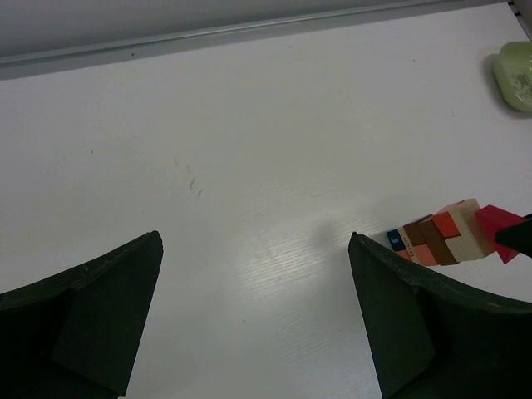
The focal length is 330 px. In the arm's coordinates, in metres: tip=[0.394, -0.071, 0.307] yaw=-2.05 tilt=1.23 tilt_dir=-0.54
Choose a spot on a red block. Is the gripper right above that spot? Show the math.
Red block: pixel (494, 218)
Going straight down, the gripper lands at: (226, 292)
Gap right in the picture ≈ 0.259 m
Gap up in the picture ≈ 0.060 m
Picture right, in the arm's axes = (cos(yaw), sin(yaw)) = (cos(-2.05), sin(-2.05)) = (-0.461, -0.887)
Picture up, in the arm's axes = (-sin(yaw), cos(yaw)) = (0.887, -0.461)
Move = gap right × picture right + gap up × picture up = 0.259 × (-0.461, -0.887) + 0.060 × (0.887, -0.461) = (-0.066, -0.257) m
Target = tip + move = (0.394, -0.071) + (-0.066, -0.257) = (0.328, -0.328) m
Length of the move = √((-0.066)² + (-0.257)²) = 0.265 m
Lined up (within 0.02 m)? 0.265 ≥ 0.02, so no
